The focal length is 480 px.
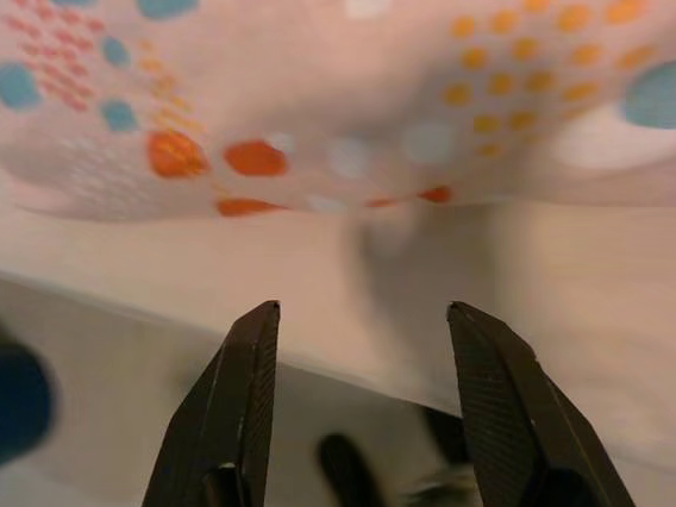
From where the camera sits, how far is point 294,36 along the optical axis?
0.132 meters

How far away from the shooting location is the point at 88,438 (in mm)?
838

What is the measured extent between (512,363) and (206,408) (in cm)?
5.3

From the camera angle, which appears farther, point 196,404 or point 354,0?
point 354,0

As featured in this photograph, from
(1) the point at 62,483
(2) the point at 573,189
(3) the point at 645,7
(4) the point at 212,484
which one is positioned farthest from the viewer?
(1) the point at 62,483

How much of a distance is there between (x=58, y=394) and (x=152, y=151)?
2.846ft

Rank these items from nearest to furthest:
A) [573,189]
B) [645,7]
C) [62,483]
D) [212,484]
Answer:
[212,484]
[645,7]
[573,189]
[62,483]

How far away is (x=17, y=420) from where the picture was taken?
0.832 metres

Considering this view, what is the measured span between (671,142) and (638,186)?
0.021 m

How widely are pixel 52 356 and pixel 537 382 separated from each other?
0.988 metres

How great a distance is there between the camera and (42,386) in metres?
0.876

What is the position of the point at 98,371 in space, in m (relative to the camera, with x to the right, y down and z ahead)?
(-0.431, 0.213, 0.840)

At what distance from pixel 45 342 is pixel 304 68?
3.106 feet

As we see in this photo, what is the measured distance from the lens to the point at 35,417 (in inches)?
33.74

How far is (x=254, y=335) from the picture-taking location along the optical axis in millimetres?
92

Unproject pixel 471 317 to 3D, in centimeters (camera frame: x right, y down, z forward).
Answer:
(2.9, 1.4, 10.3)

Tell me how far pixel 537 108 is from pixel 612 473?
95 mm

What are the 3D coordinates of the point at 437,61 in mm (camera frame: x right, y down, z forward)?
(27, -52, 130)

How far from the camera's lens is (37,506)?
0.865m

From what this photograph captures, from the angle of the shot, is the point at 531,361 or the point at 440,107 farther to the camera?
the point at 440,107

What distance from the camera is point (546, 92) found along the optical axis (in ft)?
0.411

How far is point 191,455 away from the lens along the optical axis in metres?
0.068

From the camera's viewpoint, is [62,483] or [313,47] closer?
[313,47]
